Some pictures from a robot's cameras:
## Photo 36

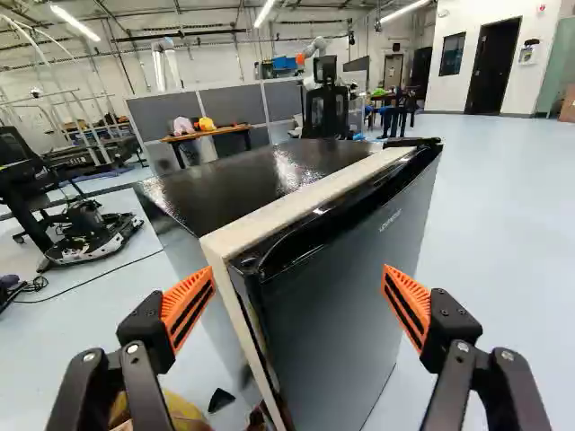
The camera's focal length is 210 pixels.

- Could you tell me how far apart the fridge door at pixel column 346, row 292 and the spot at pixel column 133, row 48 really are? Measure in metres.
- 7.27 metres
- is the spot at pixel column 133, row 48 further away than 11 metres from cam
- nope
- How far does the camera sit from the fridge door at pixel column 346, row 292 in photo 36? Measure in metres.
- 0.27 metres
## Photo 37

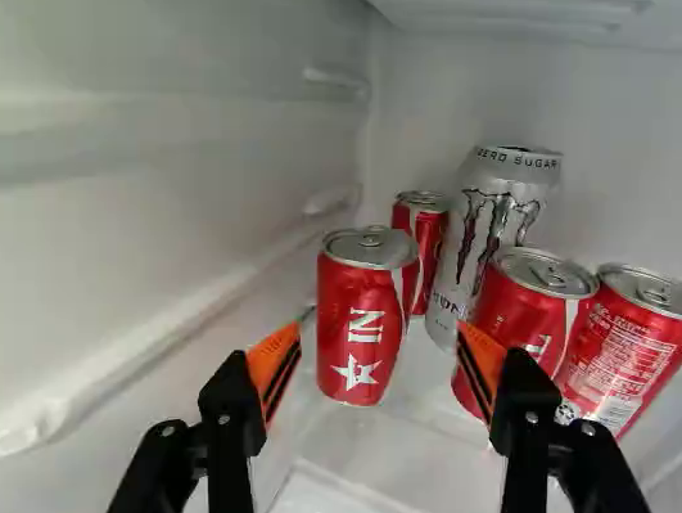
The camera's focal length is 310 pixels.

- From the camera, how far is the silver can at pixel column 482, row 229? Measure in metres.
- 0.19 metres
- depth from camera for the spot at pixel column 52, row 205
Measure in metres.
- 0.10 metres
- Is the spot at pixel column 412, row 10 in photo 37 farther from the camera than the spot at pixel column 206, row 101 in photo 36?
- nope
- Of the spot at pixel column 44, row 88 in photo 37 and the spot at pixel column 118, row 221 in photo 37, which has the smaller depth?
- the spot at pixel column 44, row 88 in photo 37
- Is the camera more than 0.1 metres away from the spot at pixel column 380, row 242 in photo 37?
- yep
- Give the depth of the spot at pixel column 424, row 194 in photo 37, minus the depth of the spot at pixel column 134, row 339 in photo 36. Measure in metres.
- 0.16 metres
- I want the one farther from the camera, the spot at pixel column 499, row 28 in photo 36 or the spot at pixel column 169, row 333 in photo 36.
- the spot at pixel column 499, row 28 in photo 36
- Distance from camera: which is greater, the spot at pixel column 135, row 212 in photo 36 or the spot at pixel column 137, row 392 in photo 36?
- the spot at pixel column 135, row 212 in photo 36
